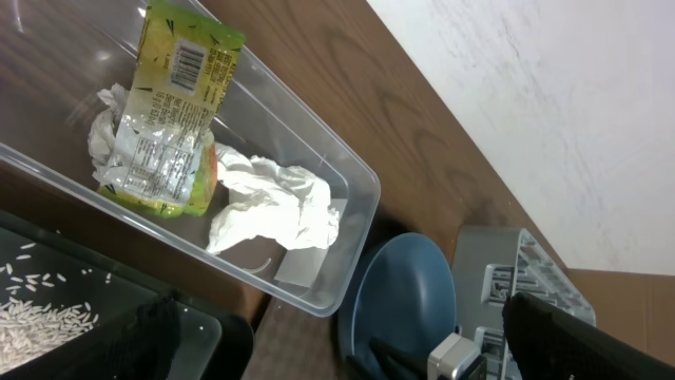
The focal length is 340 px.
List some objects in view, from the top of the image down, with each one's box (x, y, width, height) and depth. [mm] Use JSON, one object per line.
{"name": "clear plastic bin", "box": [0, 0, 380, 317], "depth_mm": 236}
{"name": "green snack pouch", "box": [98, 0, 147, 217], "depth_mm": 219}
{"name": "crumpled white tissue", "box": [88, 83, 41, 103], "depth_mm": 213}
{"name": "crumpled white tissue", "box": [207, 144, 133, 109], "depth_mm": 292}
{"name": "blue bowl", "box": [338, 233, 118, 146], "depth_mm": 468}

